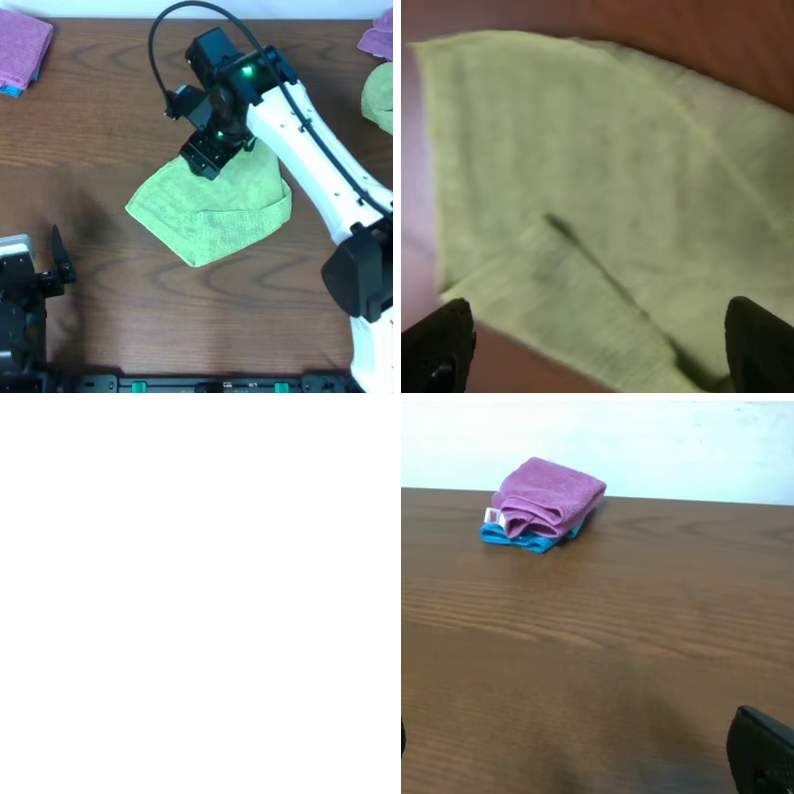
The surface at <773, 575> appears at a camera distance of 43.1 centimetres.
The surface at <729, 652> and the surface at <786, 734> are 26.3 centimetres apart.
The photo places the surface at <729, 652> at a depth of 33.1 centimetres.
The estimated depth of the surface at <756, 656> from the camera is 32.8 centimetres.
Along the camera's viewing axis, the surface at <440, 516> is 54.9 centimetres out.
Between the surface at <650, 499> and the surface at <582, 530>, the one that comes first in depth is the surface at <582, 530>.
